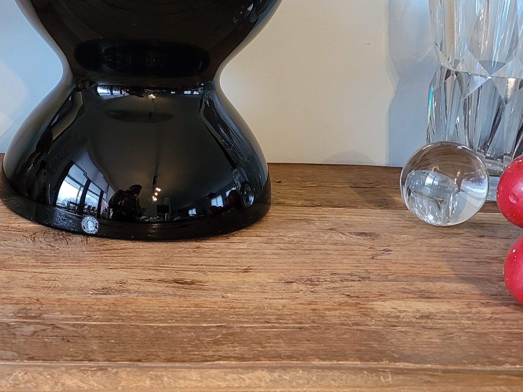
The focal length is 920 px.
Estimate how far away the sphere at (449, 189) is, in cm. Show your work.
Endpoints: (399, 182), (488, 182)
Physical size ≈ 8.5 cm
Size in the image = 488 - 399 = 89 px
Distance = focal length · physical size / size in the image = 920 · 8.5 / 89 = 87.9 cm
